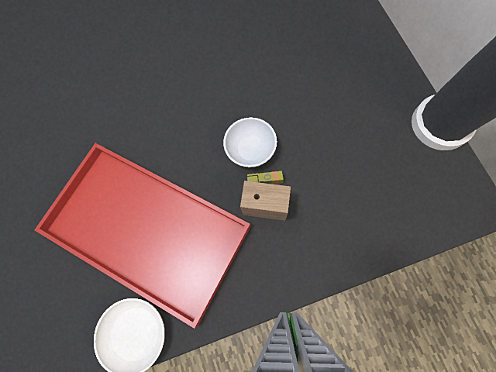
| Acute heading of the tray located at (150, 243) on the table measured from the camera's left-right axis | 28° |
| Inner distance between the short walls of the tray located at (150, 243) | 270 mm |
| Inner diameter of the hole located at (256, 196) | 8 mm |
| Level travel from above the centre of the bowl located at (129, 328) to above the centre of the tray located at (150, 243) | 146 mm |
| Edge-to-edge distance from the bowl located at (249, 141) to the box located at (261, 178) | 10 mm |
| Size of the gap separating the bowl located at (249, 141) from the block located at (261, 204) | 31 mm |
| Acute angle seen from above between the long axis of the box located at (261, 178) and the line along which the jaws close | 7° |
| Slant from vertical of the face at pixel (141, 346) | 90° |
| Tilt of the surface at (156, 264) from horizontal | 0° |
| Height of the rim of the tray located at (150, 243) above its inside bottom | 18 mm |
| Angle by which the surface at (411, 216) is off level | 0° |
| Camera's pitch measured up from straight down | 16° |
